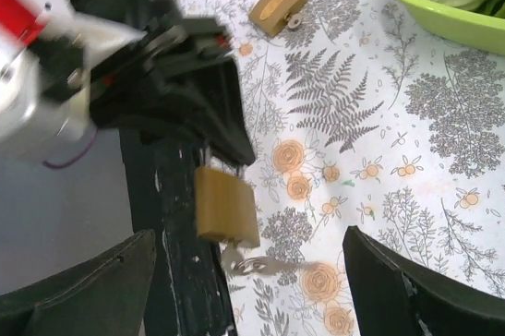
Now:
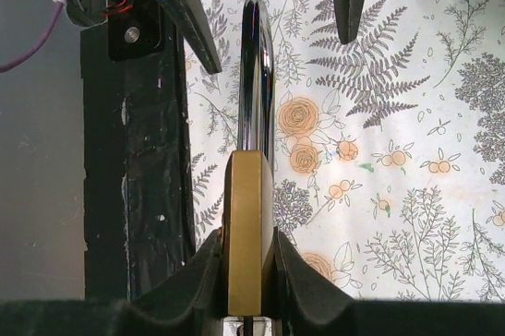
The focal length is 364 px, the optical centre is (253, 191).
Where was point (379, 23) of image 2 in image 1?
[337, 70]
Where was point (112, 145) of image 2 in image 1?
[151, 209]
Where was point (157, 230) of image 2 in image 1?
[194, 269]
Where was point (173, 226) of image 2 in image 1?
[206, 263]
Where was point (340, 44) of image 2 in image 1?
[310, 93]
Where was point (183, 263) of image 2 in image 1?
[218, 293]
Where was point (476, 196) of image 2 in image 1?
[441, 187]
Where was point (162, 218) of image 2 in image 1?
[196, 259]
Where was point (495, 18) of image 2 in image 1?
[424, 46]
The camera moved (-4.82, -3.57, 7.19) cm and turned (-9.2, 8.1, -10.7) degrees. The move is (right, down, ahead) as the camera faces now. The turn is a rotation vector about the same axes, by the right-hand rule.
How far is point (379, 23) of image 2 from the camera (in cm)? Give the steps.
Same point in image 1: (337, 70)
Lens distortion: small
Without the rotation = (337, 70) rotated by (9.2, -8.1, 10.7) degrees = (315, 20)
Shift in x = 315 - 379 = -64 px
Pixels from centre = 315 - 253 = 62 px
Depth = (focal length · move right - pixels from centre · move ahead) / shift = (364 · (-4.82) - 62 · 7.19) / (-64) = (-1754.48 - 445.78) / (-64) = -2200.26 / (-64) = 34.4 cm
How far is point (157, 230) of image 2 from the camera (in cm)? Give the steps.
Same point in image 1: (194, 269)
Lens distortion: small
Without the rotation = (194, 269) rotated by (9.2, -8.1, 10.7) degrees = (133, 194)
Shift in y = 194 - 230 = -36 px
Pixels from centre = 194 - 191 = 3 px
Depth = (focal length · move down - pixels from centre · move ahead) / shift = (364 · (-3.57) - 3 · 7.19) / (-36) = (-1299.48 - 21.57) / (-36) = -1321.05 / (-36) = 36.7 cm
